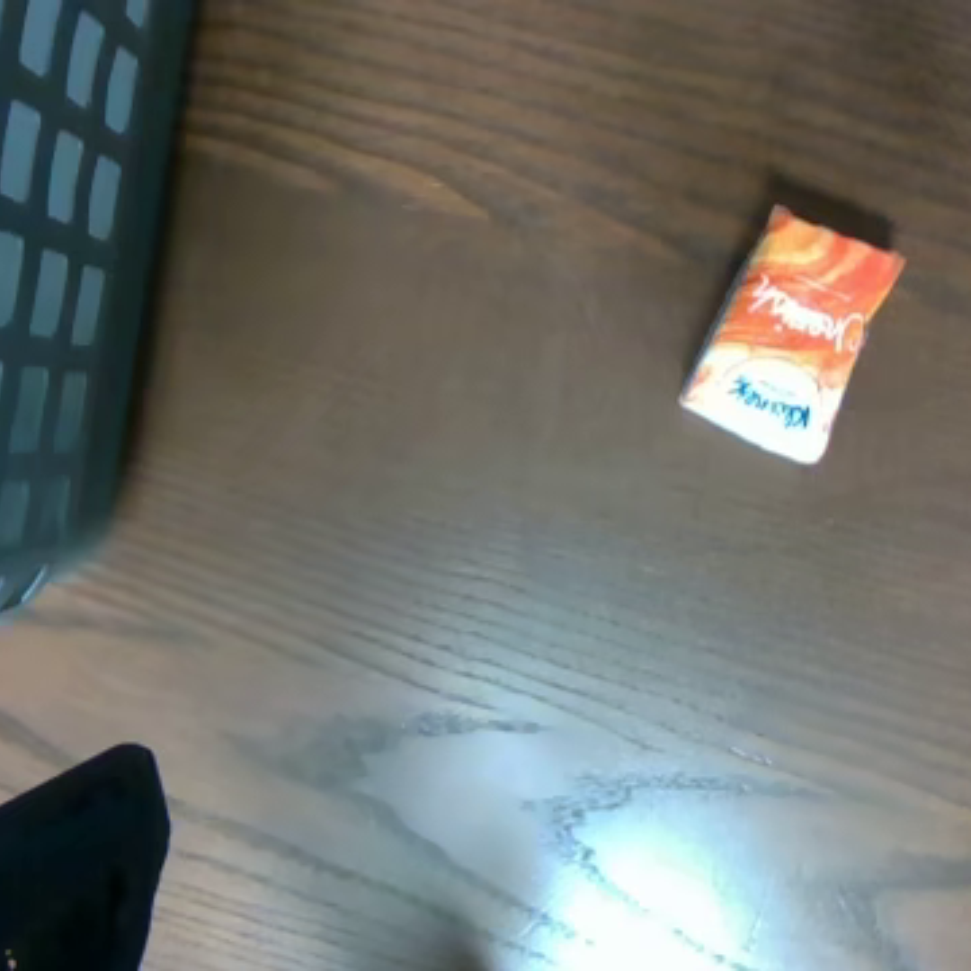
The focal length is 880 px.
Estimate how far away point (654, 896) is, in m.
0.329
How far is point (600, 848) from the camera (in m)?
0.330
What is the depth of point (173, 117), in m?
0.330
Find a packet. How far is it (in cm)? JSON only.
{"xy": [770, 378], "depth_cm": 28.8}
